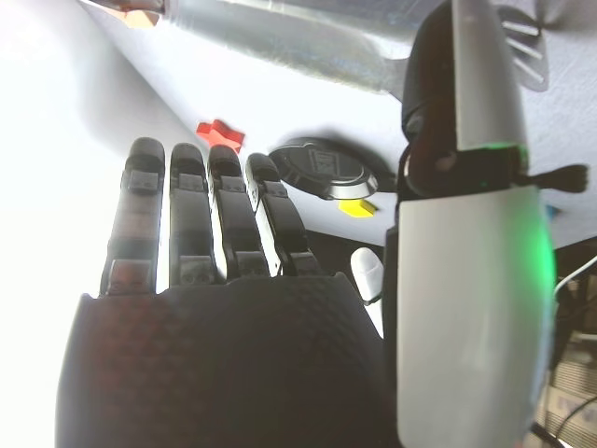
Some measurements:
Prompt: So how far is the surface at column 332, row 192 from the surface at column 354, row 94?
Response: Roughly 20.2 centimetres.

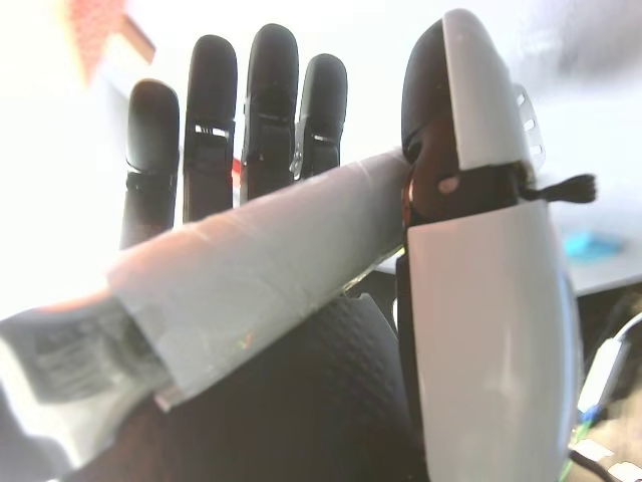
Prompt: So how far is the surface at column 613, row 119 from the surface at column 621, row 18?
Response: Roughly 7.3 centimetres.

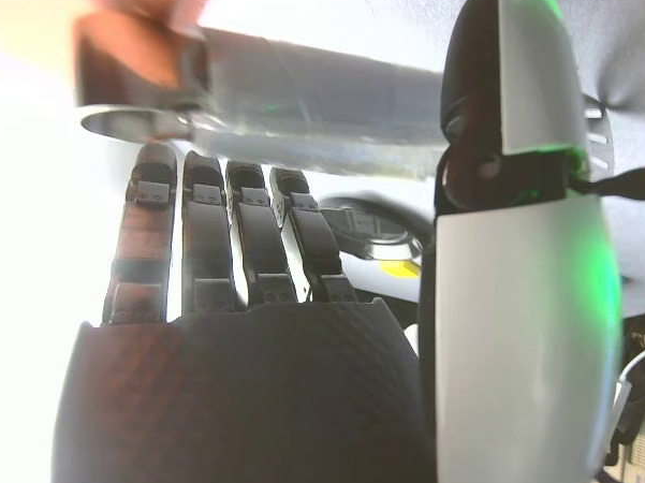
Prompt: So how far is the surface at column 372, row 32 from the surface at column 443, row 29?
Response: Roughly 3.6 centimetres.

